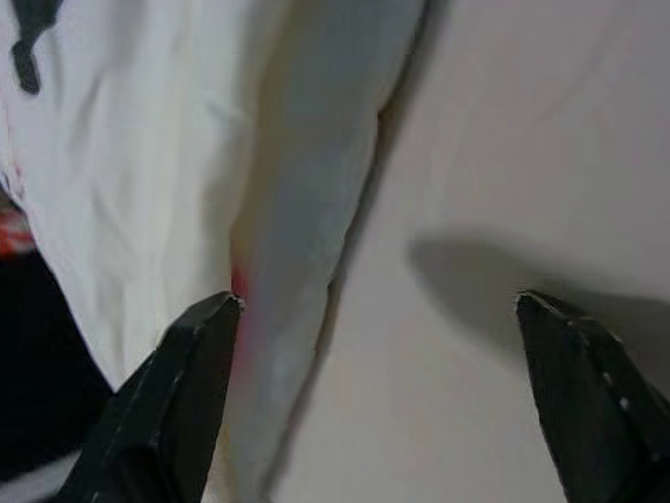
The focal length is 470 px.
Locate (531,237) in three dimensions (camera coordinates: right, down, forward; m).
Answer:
(0.043, -0.003, 0.102)

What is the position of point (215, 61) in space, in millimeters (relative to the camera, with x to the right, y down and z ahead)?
(-24, -38, 96)

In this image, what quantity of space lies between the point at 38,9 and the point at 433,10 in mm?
135

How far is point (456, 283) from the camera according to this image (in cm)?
12.2

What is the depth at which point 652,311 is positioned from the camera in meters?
0.09

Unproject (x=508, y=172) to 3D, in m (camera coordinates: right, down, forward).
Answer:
(0.037, -0.017, 0.101)

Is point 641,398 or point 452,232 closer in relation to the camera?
point 641,398

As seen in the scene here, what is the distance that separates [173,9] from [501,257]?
0.308 feet

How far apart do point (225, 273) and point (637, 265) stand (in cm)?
9.6

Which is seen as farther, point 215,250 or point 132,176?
point 132,176

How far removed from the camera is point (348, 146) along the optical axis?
0.12m

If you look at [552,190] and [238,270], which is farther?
[238,270]

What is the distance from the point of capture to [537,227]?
0.10m

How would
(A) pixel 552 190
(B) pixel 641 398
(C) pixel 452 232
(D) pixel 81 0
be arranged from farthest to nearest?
(D) pixel 81 0 > (C) pixel 452 232 > (A) pixel 552 190 > (B) pixel 641 398

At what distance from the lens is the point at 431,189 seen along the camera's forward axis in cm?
11.8

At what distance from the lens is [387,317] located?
0.473 ft

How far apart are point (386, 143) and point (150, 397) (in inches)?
3.28

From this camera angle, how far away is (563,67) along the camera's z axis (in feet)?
0.28

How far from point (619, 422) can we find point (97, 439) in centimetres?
7.5

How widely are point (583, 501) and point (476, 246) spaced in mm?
57

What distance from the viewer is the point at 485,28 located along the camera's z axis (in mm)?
94

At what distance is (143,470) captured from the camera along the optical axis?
0.07 m

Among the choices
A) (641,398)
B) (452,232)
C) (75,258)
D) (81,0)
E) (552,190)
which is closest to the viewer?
(641,398)
